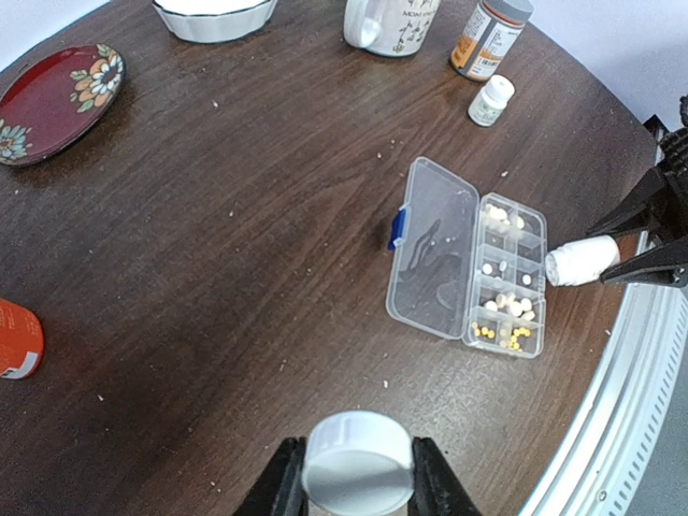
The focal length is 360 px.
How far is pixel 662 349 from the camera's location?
0.29 metres

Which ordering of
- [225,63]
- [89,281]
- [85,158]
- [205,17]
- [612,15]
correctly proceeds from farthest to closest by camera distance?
[612,15] → [225,63] → [205,17] → [85,158] → [89,281]

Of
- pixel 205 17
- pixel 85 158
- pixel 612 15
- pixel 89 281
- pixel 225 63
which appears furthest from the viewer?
pixel 612 15

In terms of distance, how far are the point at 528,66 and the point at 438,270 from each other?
35.8cm

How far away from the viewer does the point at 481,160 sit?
317 millimetres

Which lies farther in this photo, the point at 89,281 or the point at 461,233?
the point at 461,233

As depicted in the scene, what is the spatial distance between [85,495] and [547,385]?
1.171ft

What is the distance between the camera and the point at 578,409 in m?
0.26

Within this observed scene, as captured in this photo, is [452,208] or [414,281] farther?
[452,208]

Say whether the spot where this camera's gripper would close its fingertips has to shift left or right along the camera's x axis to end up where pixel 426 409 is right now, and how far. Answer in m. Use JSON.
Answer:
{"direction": "right", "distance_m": 0.049}

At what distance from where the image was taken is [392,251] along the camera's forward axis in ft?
0.88

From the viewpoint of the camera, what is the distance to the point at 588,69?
1.581 feet

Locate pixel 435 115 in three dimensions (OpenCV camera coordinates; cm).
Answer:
(8.0, -14.9, 32.5)

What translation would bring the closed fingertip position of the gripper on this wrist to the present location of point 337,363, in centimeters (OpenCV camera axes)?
(-1.2, 1.0, 14.0)

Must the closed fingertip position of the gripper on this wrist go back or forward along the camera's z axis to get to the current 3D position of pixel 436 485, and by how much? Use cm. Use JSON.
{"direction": "back", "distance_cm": 2.5}

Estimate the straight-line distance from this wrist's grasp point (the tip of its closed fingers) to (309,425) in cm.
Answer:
13.5

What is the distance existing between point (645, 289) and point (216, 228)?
0.44m

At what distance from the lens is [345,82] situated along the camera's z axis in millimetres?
317

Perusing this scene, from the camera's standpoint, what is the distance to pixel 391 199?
0.926 feet

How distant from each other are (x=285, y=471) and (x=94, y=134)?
0.32m

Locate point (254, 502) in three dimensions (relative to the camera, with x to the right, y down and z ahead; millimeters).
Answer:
(-20, 47, 60)

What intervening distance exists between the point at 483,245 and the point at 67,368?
318 mm

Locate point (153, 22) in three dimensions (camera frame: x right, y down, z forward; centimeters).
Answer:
(-23.1, -28.4, 30.7)

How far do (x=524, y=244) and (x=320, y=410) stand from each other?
0.676 ft

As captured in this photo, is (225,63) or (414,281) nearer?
(414,281)

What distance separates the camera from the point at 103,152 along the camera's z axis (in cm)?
24.6

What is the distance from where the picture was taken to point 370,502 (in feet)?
0.26
